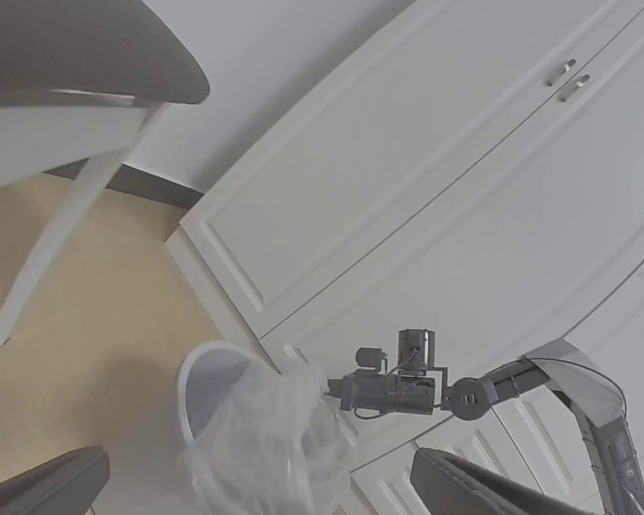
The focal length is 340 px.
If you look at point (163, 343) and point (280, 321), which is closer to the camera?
point (163, 343)

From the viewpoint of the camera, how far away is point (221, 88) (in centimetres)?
87.5

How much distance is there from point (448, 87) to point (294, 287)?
585 mm

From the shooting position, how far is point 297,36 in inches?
35.03

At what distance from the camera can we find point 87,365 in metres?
0.436

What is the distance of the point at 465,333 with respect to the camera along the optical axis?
687 millimetres

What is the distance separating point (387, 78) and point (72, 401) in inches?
35.52

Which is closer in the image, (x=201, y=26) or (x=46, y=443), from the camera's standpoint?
(x=46, y=443)

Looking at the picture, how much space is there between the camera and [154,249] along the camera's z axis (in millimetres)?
839

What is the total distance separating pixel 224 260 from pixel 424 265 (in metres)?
0.481

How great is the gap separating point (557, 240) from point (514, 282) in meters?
0.132

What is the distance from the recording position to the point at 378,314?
742mm

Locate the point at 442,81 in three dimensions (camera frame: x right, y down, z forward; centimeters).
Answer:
(28.7, -40.3, 73.0)

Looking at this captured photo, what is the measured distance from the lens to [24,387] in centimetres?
31.7

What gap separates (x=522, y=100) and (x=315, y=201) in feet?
1.740

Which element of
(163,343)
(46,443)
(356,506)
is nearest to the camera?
(46,443)

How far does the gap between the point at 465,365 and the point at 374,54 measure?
2.428ft

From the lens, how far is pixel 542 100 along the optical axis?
67.4cm

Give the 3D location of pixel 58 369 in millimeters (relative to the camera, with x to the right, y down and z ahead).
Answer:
(-387, 163, 383)

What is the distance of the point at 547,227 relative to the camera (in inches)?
25.94

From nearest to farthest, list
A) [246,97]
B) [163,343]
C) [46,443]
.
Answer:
[46,443]
[163,343]
[246,97]

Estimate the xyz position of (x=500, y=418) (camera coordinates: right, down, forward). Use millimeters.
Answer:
(400, 334, 652)

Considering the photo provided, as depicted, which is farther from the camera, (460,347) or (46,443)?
(460,347)
